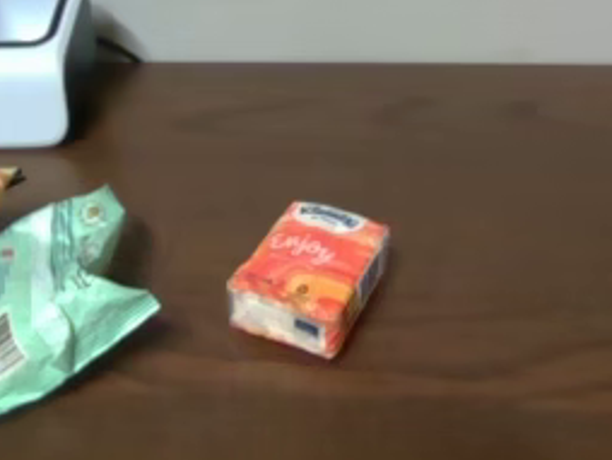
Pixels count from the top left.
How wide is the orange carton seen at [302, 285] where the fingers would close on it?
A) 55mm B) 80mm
A
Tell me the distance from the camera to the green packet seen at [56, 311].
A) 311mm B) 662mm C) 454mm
A
